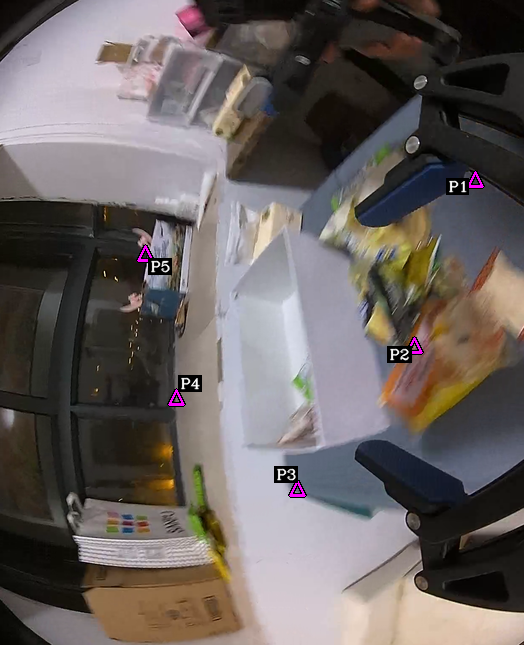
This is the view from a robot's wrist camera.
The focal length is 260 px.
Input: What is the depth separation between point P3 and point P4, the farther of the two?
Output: 466 millimetres
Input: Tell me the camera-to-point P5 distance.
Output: 1086 millimetres
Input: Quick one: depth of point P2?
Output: 235 millimetres
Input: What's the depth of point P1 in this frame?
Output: 191 millimetres
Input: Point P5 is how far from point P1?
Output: 1201 millimetres
